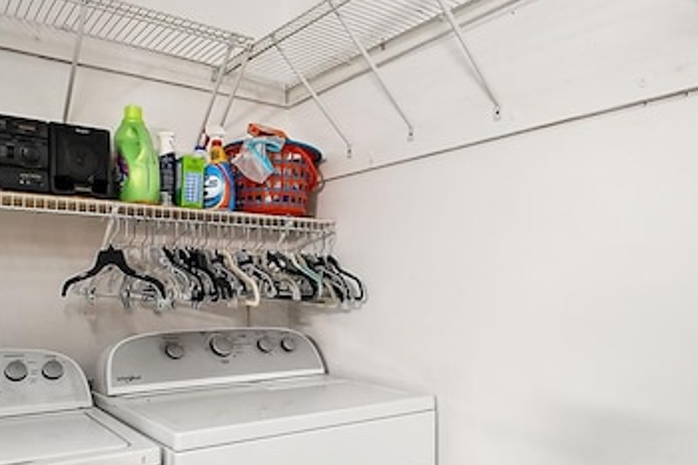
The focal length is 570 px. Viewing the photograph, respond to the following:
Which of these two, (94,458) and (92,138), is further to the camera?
(92,138)

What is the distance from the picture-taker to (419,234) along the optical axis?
1830 millimetres

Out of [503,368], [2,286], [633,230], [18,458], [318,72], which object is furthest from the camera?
[318,72]

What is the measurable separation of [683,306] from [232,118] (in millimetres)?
1805

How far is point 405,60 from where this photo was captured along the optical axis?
6.39 ft

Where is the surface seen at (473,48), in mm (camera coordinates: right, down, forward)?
(364, -531, 1715)

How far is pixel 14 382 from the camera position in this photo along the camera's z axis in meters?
1.52

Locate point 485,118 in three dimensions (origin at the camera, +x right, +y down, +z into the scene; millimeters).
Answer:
(379, -311, 1615)

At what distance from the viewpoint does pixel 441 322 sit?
5.68 feet

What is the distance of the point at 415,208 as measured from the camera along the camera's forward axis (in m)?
1.85

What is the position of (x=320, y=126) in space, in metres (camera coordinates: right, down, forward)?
(-0.12, -0.42, 2.36)

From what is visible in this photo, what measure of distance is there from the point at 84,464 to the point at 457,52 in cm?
148

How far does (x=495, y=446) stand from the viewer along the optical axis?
1532 mm

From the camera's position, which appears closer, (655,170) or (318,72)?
(655,170)

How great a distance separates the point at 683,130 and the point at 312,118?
4.88 ft

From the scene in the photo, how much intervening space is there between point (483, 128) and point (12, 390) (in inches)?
58.0

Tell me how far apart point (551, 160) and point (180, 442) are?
3.66 ft

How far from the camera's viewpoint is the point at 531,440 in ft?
4.75

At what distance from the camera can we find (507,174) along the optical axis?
1.57 m

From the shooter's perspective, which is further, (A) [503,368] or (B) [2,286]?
(B) [2,286]

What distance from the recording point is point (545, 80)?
150 centimetres

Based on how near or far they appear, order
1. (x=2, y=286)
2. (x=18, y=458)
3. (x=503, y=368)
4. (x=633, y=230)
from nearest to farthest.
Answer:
(x=18, y=458) < (x=633, y=230) < (x=503, y=368) < (x=2, y=286)

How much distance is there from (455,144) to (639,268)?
64 centimetres
